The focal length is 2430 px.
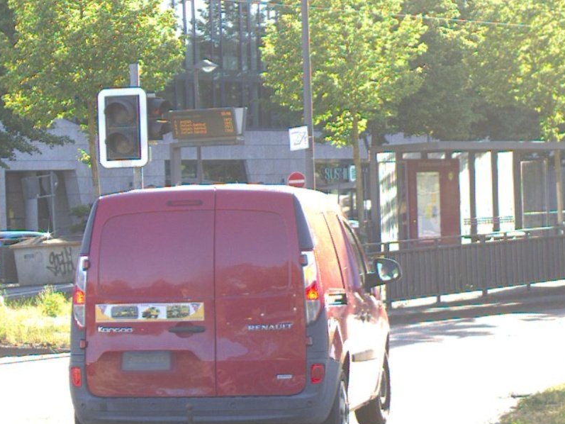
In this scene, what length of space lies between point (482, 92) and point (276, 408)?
65.0 metres

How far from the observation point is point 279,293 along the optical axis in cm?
1464

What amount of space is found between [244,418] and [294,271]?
36.9 inches

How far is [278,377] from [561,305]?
896 inches

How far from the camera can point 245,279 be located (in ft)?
48.4

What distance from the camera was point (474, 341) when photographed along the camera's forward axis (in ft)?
94.9

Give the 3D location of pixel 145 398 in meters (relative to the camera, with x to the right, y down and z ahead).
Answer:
(-0.84, 1.13, 14.79)

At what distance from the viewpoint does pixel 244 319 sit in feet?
48.3

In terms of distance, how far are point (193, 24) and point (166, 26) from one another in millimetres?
534

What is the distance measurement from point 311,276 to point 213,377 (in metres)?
0.85

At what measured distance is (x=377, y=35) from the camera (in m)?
55.7

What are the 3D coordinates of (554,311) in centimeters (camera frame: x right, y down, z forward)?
(395, 145, 3560)

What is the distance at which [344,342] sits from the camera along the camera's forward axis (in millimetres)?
14865

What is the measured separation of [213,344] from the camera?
1474cm

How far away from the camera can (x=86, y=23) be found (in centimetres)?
4764

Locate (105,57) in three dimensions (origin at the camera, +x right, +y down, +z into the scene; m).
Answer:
(-3.46, -3.02, 47.58)

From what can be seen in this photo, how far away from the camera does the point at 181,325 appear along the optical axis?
580 inches
